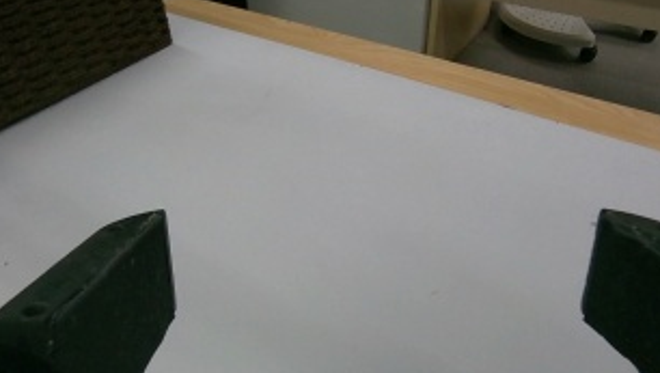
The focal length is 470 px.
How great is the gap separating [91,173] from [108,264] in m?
0.341

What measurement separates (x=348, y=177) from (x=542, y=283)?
15.3cm

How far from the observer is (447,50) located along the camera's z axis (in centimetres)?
160.7

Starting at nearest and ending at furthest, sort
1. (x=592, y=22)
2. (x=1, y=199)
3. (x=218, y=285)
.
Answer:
(x=218, y=285) < (x=1, y=199) < (x=592, y=22)

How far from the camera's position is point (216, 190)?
0.353 m

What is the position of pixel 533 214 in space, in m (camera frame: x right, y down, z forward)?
(0.140, 0.019, 0.320)

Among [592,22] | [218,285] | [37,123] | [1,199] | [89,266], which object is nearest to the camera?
[89,266]

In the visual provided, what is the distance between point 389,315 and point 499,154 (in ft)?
0.580

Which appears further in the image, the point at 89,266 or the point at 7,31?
the point at 7,31

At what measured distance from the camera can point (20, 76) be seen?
0.421 metres

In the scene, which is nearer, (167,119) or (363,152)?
(363,152)

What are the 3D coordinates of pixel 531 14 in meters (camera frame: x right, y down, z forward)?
(0.733, -0.626, 1.703)

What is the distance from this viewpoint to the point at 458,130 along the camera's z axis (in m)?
0.398

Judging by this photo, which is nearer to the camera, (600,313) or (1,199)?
(600,313)

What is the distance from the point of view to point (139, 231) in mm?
83

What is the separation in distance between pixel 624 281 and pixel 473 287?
200 mm

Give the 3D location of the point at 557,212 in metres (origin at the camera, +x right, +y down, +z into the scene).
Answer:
(0.157, 0.018, 0.320)

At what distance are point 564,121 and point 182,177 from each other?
34.0cm

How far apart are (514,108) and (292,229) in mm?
263

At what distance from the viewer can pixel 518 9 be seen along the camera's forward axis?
5.691ft

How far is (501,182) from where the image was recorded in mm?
346

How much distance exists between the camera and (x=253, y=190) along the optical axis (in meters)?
0.351

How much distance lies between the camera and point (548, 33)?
1.628 m
